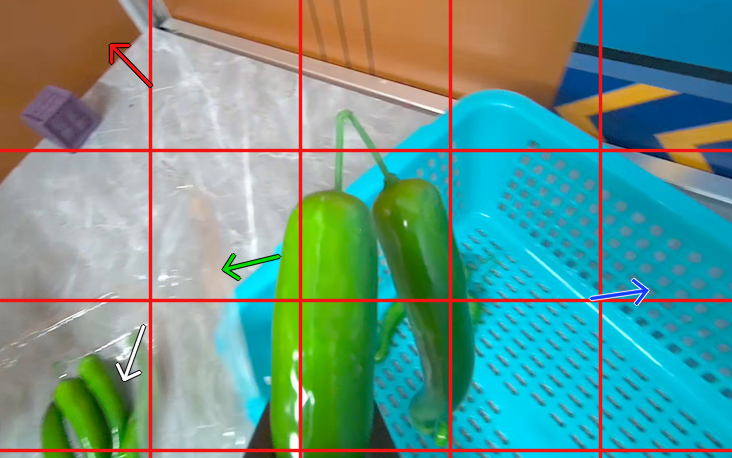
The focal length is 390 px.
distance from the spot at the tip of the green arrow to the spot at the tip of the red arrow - 45.8 cm
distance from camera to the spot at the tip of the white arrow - 34.6 cm
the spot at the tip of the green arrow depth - 38.0 cm
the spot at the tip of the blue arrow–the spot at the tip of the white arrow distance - 42.3 cm
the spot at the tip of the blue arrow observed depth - 28.4 cm
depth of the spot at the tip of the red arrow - 57.0 cm
